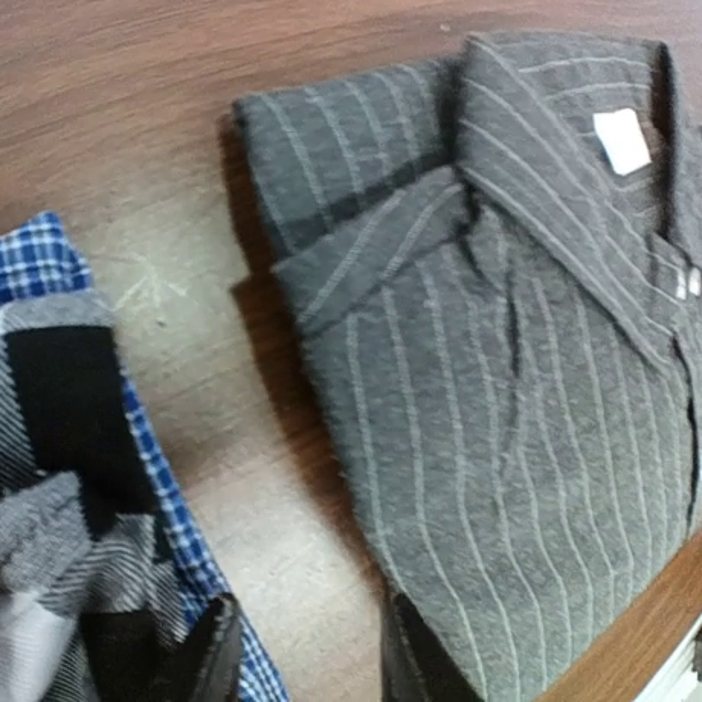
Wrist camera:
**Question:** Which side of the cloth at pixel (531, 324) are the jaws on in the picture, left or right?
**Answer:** Left

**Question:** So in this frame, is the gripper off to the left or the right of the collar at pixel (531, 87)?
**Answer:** Left

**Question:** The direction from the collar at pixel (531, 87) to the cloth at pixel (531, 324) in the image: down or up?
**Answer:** Down

